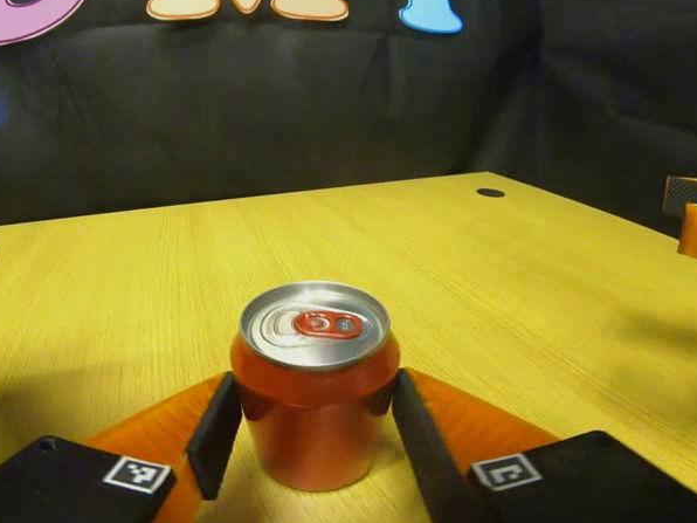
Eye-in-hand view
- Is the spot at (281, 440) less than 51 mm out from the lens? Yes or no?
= no
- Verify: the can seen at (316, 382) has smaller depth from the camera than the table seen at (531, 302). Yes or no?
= yes
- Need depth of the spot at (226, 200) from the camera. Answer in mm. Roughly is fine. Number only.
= 577
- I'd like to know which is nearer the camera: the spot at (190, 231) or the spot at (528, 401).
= spot at (528, 401)
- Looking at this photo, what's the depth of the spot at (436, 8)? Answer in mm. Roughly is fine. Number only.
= 577
